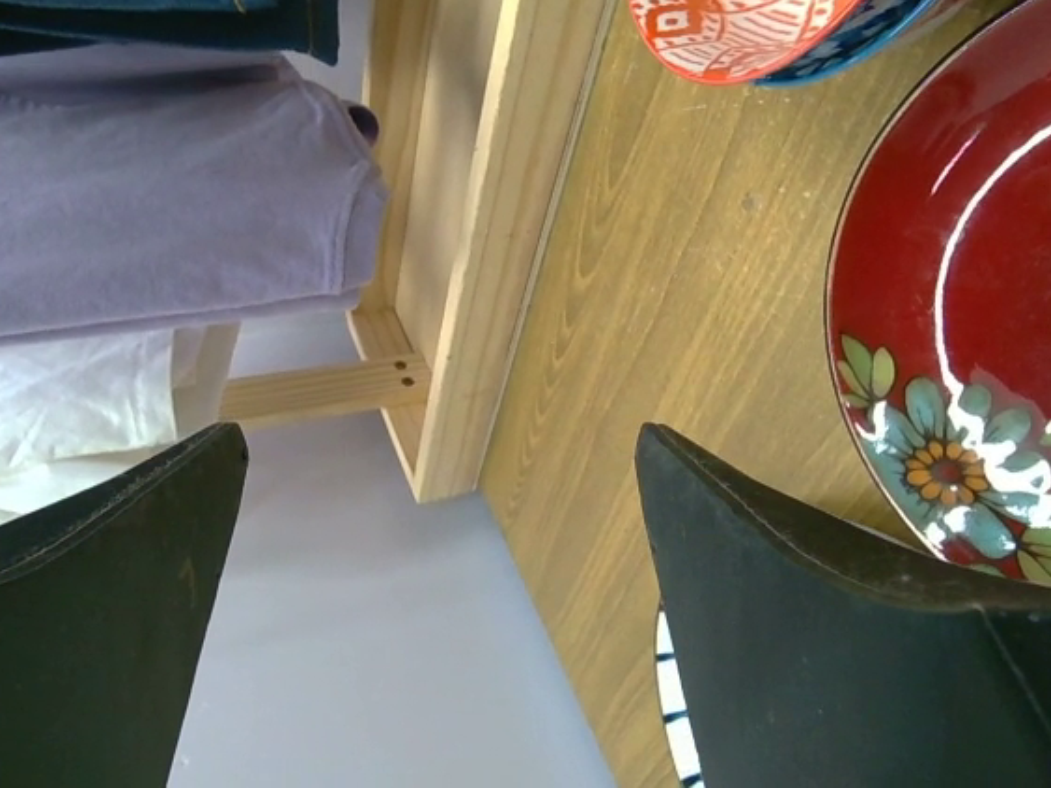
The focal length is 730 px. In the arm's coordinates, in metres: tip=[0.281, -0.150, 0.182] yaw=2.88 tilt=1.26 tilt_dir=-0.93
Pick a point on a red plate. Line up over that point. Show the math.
Red plate: at (969, 322)
Spot straight below the gripper: (935, 364)
Gap right in the image: about 0.007 m
Gap up in the image: about 0.013 m
Image right, in the arm's axes = (cos(yaw), sin(yaw)) = (cos(2.88), sin(2.88)) = (-0.966, 0.259)
Image up, in the arm's axes = (-sin(yaw), cos(yaw)) = (-0.259, -0.966)
Move = gap right * image right + gap up * image up = 0.007 * (-0.966, 0.259) + 0.013 * (-0.259, -0.966) = (-0.010, -0.011) m
Target = tip + move = (0.281, -0.150) + (-0.010, -0.011) = (0.271, -0.161) m
Distance to move = sqrt((-0.010)^2 + (-0.011)^2) = 0.015 m
Already lined up (within 0.02 m)? 0.015 < 0.02, so yes
